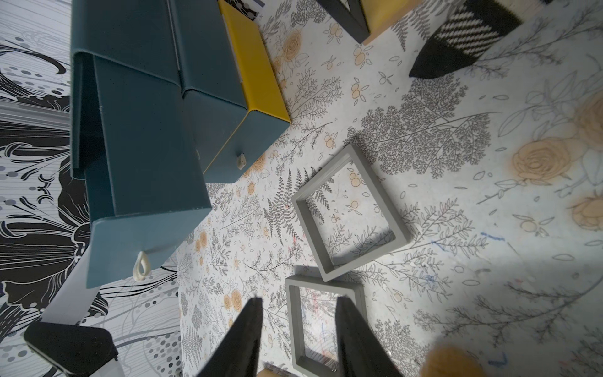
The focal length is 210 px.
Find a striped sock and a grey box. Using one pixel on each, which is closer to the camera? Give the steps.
Striped sock: at (482, 20), depth: about 14.8 cm
Grey box: at (350, 153), depth: about 22.7 cm
Comparison: 14.8 < 22.7
Closer: striped sock
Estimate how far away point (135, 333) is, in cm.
61.8
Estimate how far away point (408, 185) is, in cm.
20.6
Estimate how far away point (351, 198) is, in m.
0.248
